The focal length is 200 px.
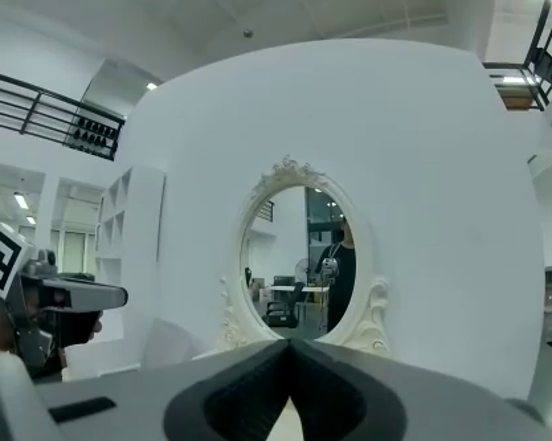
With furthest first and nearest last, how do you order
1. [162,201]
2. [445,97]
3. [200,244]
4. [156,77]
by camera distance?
[156,77] > [162,201] > [200,244] > [445,97]

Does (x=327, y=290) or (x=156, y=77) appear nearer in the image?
(x=327, y=290)

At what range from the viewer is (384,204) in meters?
0.549

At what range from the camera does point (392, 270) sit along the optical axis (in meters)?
0.498

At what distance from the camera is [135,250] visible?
3.777 ft

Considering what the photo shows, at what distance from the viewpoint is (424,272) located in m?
0.453

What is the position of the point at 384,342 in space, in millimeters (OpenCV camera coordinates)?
(307, 341, 451)

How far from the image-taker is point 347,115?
672mm

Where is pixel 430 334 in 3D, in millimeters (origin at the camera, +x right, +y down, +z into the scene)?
(429, 308, 403)

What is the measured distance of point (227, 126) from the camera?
105.5cm

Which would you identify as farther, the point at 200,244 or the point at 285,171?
the point at 200,244

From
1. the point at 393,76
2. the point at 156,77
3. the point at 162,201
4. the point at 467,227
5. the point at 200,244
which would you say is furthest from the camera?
the point at 156,77

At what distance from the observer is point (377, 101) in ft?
2.047

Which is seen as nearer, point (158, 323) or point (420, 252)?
point (420, 252)

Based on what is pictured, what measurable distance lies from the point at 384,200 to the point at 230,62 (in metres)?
1.479

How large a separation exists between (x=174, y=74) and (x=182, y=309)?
5674mm

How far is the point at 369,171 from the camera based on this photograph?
0.591m

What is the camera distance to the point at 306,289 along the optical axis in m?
0.644

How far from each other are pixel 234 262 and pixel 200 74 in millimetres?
1705

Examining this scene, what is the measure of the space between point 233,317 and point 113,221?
1372 millimetres

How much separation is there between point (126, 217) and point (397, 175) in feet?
4.801

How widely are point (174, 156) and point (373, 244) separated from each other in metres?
1.424

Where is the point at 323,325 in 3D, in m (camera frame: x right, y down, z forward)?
(0.153, 0.340, 0.581)
